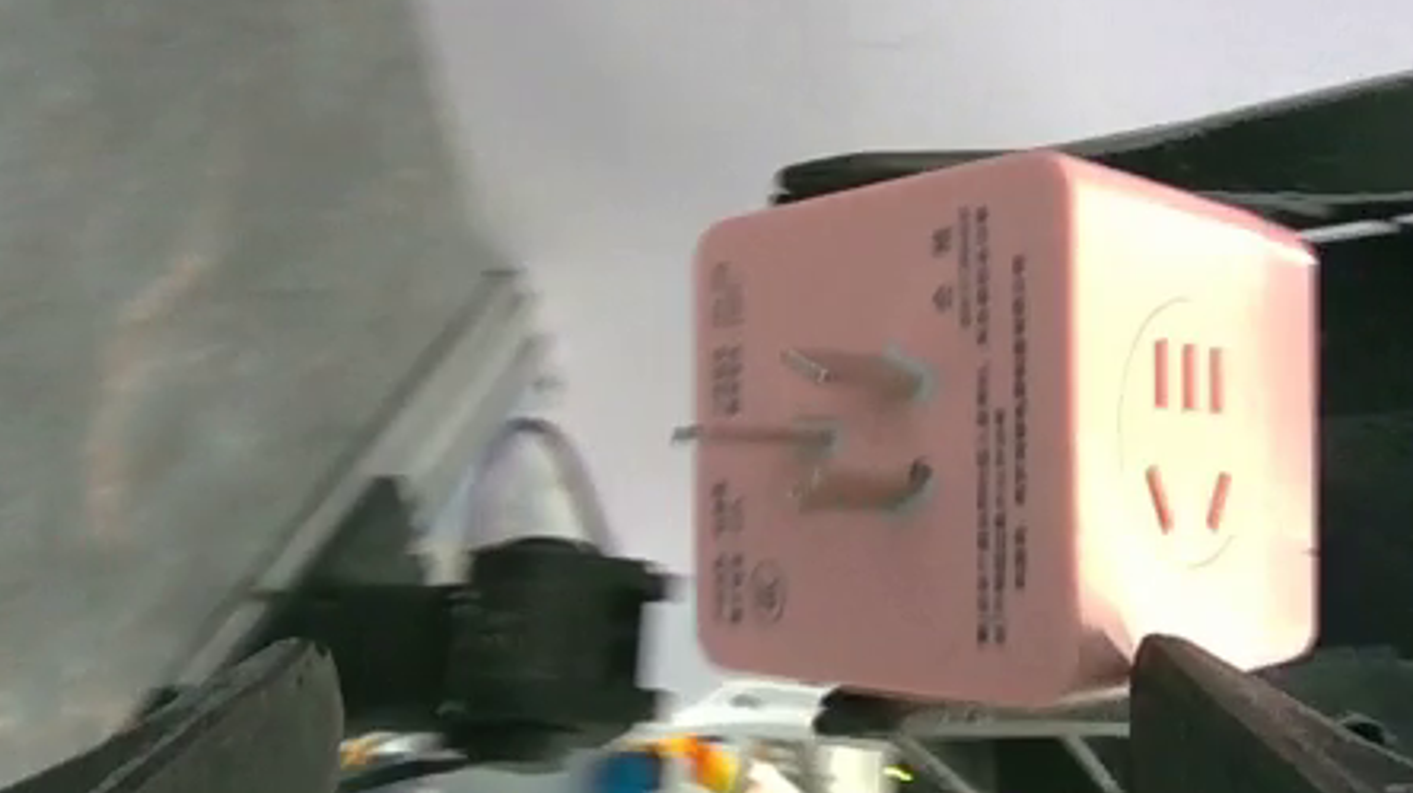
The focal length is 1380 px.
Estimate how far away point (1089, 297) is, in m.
0.14
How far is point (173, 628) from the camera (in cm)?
49.0
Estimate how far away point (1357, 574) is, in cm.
22.0
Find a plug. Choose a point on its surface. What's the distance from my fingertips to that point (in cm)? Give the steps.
Where the fingertips would meet: pixel (726, 661), depth ~ 14.9 cm
Plug: pixel (997, 434), depth ~ 14.6 cm
Forward = object depth - fingertip depth = 14.6 - 14.9 = -0.3 cm
Right of the fingertips ~ 2.9 cm
Down from the fingertips ~ -2.4 cm
Distance = sqrt(forward**2 + right**2 + down**2) = sqrt((-0.3)**2 + 2.9**2 + (-2.4)**2) = 3.8 cm
